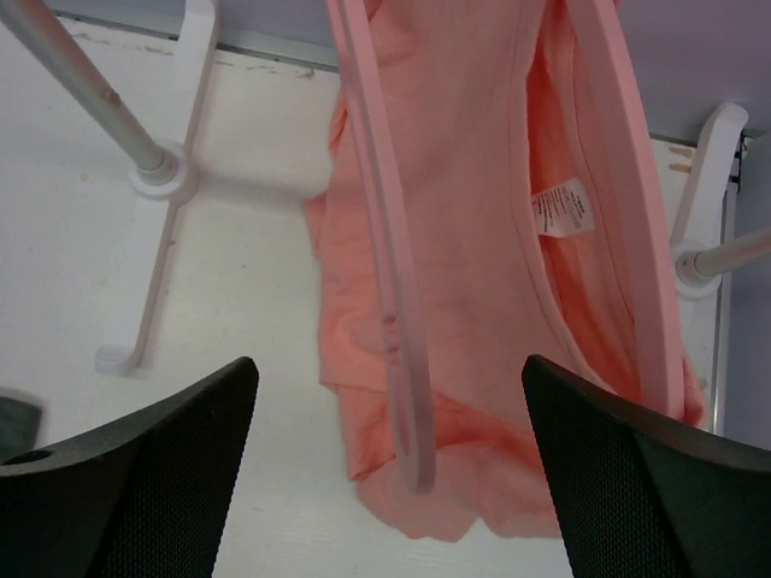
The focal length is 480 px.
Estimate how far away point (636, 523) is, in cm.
8.0
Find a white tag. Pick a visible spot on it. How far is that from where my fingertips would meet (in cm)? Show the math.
Where the fingertips would meet: pixel (390, 353), depth ≈ 14.9 cm
White tag: pixel (561, 207), depth ≈ 22.1 cm
Ahead = object depth - fingertip depth = 22.1 - 14.9 = 7.2 cm
Right of the fingertips ≈ 8.0 cm
Down from the fingertips ≈ -5.9 cm
Straight-line distance = √(ahead² + right² + down²) = √(7.2² + 8.0² + (-5.9)²) = 12.3 cm
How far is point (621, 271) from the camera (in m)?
0.18
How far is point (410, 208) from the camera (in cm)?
38.1
